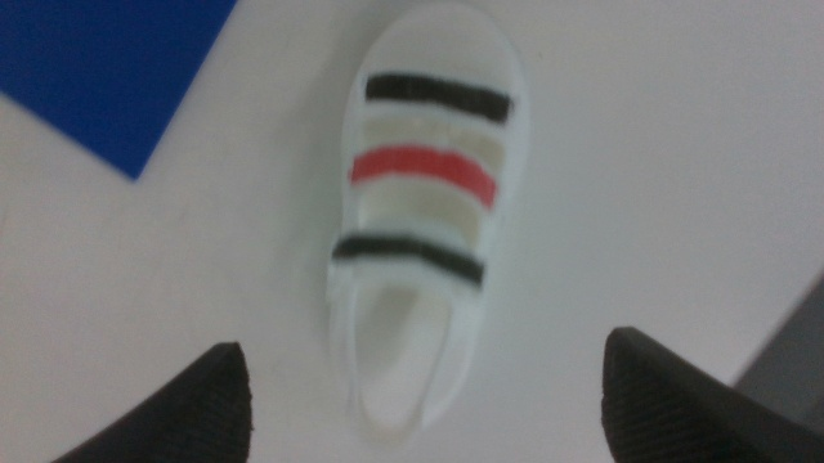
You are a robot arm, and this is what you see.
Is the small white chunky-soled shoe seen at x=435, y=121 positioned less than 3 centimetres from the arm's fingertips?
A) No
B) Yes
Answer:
A
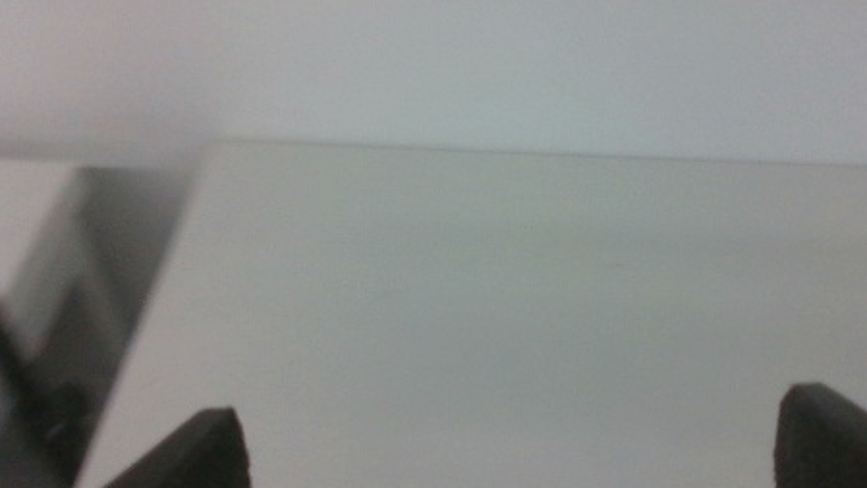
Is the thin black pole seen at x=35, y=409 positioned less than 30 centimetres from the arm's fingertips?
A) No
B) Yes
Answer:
A
